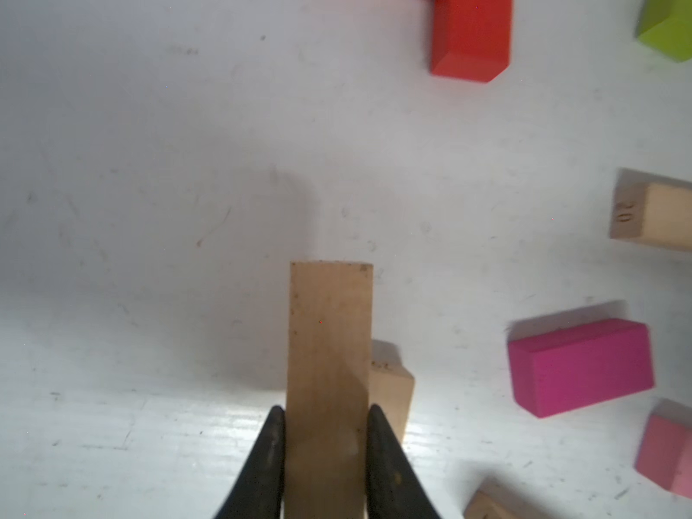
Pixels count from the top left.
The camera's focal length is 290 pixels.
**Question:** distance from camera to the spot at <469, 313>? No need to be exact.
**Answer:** about 14 cm

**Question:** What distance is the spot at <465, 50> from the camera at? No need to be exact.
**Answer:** about 12 cm

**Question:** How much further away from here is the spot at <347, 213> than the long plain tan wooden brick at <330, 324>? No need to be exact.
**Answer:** about 5 cm

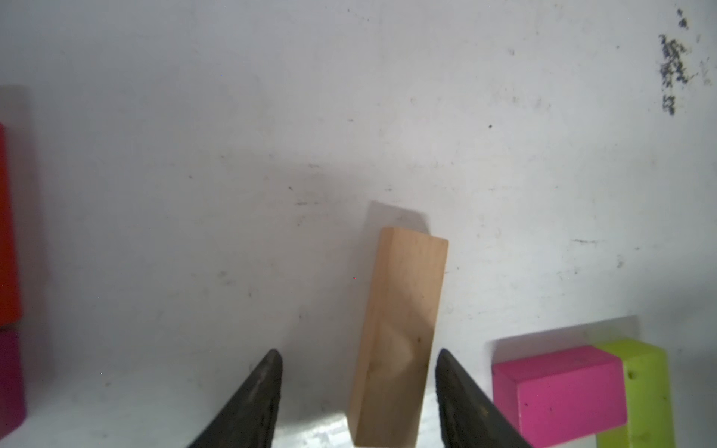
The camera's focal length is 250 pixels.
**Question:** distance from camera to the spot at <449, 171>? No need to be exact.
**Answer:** about 11 cm

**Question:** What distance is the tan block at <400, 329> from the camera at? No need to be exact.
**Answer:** about 9 cm

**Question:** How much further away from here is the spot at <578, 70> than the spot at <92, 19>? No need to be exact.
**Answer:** about 5 cm

